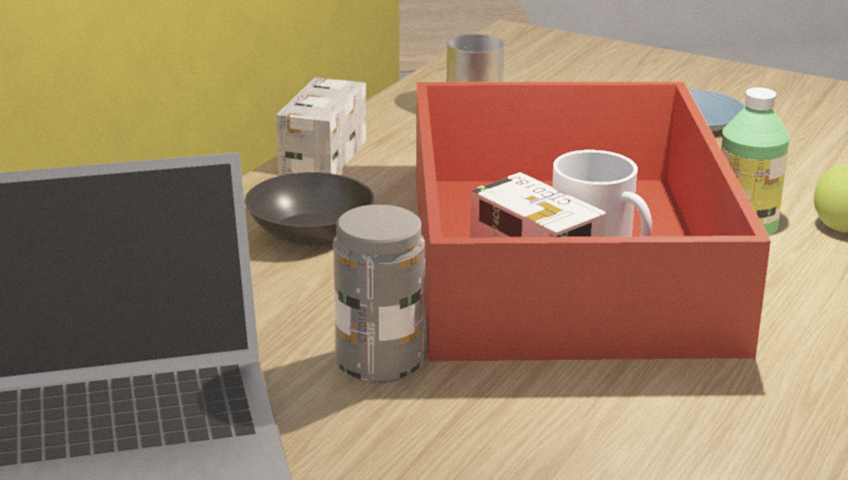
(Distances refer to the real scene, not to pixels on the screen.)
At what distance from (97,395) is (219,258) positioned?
0.160 metres

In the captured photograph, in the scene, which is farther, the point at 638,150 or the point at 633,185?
the point at 638,150

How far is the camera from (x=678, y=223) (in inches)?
62.98

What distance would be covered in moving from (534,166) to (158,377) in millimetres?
572

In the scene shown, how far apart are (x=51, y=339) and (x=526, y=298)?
0.417 meters

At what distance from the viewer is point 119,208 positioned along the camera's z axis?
1292mm

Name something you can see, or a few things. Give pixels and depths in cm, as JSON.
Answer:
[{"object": "bottle", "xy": [759, 154], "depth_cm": 153.5}, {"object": "bowl", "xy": [305, 205], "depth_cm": 161.4}]

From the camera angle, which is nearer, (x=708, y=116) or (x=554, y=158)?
(x=554, y=158)

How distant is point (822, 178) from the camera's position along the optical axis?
1.579 m

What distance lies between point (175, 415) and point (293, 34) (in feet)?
3.085

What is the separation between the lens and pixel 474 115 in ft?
5.436

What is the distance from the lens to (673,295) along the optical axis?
1.322 metres

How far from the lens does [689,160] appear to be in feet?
5.192

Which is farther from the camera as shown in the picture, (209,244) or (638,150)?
(638,150)

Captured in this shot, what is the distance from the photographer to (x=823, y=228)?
62.95 inches

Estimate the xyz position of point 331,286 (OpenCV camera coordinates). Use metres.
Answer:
(-0.092, 0.046, 1.470)

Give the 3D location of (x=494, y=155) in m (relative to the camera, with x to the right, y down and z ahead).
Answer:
(0.080, -0.096, 1.679)

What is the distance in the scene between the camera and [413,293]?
1279mm
